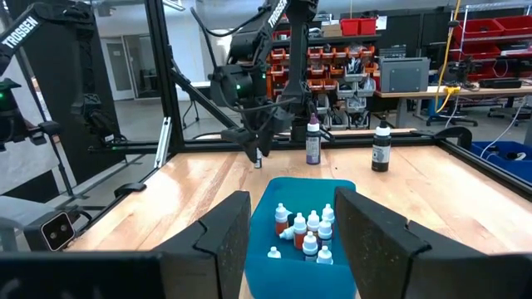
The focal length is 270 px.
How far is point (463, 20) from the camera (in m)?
3.944
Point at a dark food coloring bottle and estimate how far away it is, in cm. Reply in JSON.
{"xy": [381, 138], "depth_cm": 58.3}
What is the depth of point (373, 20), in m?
2.147
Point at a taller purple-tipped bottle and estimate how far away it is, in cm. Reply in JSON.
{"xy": [312, 127], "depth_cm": 65.1}
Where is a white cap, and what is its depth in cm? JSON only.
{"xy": [324, 254], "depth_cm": 32.7}
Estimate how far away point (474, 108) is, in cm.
481.3
